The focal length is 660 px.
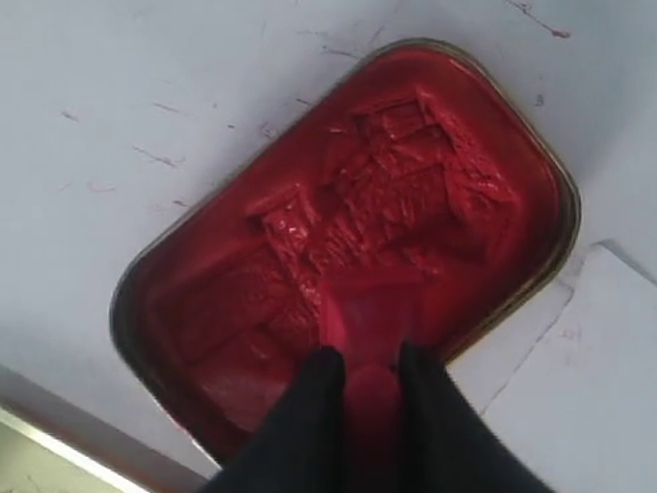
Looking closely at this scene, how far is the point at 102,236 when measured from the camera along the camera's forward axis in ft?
0.70

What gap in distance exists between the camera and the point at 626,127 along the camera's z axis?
20.9 centimetres

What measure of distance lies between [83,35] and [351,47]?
8.2 cm

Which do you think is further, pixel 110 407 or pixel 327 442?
pixel 110 407

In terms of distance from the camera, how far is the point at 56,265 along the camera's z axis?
0.702 feet

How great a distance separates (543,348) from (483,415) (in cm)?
3.0

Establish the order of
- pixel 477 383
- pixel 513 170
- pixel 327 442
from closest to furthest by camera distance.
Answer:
pixel 327 442, pixel 513 170, pixel 477 383

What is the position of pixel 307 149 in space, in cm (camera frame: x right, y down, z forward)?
(-0.6, -2.9, 19.9)

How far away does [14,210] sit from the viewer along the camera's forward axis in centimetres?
21.3

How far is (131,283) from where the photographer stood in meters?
0.21

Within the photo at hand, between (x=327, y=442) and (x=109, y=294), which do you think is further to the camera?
(x=109, y=294)

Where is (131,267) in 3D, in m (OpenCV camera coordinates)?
(-0.061, 0.006, 0.209)

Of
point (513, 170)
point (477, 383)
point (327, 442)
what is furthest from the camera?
point (477, 383)

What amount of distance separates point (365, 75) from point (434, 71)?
2.1cm

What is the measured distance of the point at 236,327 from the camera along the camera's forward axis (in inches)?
8.14

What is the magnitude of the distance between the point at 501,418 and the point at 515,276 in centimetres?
5.1

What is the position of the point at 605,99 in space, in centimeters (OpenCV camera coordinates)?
(8.9, -4.7, 20.7)

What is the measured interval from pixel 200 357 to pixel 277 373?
2.4 cm

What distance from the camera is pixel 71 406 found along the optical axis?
0.22 metres

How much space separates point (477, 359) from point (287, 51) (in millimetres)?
117

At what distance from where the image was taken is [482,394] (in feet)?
0.72

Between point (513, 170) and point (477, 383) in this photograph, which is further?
point (477, 383)

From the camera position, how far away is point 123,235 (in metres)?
0.21
